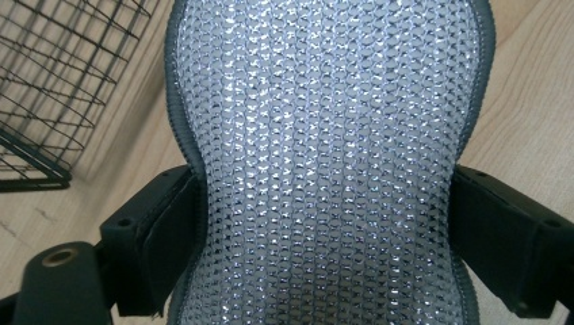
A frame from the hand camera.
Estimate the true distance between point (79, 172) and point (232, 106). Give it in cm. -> About 13.8 cm apart.
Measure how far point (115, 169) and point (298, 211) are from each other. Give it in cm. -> I get 12.9 cm.
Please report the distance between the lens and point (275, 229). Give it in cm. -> Roughly 7.9 cm.
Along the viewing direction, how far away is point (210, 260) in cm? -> It's 8.2 cm away.
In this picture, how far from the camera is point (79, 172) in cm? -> Roughly 16.5 cm.
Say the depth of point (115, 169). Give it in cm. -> Estimated at 16.2 cm.
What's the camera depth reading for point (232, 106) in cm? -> Maybe 7.6 cm.
